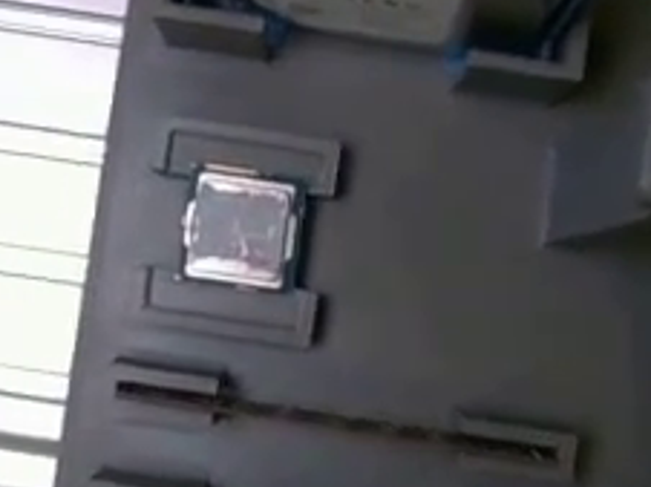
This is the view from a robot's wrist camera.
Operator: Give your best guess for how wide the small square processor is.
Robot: I'd say 3.5 cm.
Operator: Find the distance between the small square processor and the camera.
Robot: It's 35.3 cm away.
